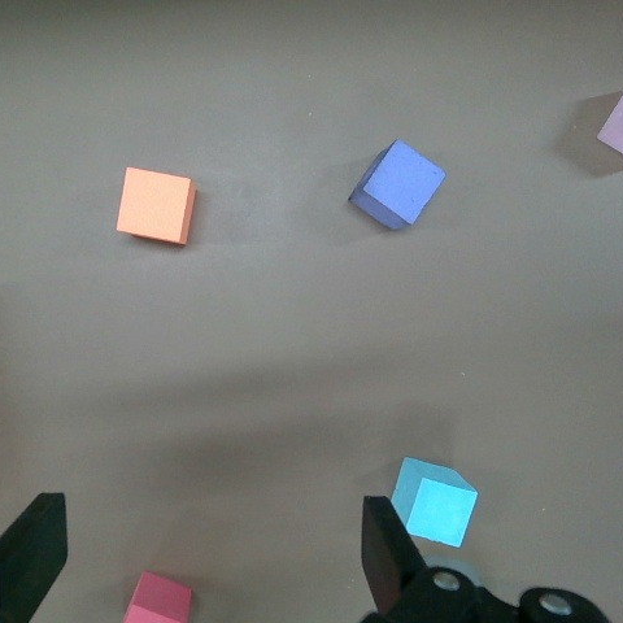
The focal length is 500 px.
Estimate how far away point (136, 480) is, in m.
0.550
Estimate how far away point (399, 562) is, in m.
0.114
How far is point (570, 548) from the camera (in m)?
0.572
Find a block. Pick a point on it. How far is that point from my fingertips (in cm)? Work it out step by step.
Where the fingertips would meet: at (216, 507), depth ~ 16.4 cm
Block: at (395, 188), depth ~ 46.9 cm
Forward = object depth - fingertip depth = 46.9 - 16.4 = 30.5 cm
Right of the fingertips ~ 14.8 cm
Down from the fingertips ~ -18.2 cm
Total distance = sqrt(forward**2 + right**2 + down**2) = sqrt(30.5**2 + 14.8**2 + (-18.2)**2) = 38.5 cm
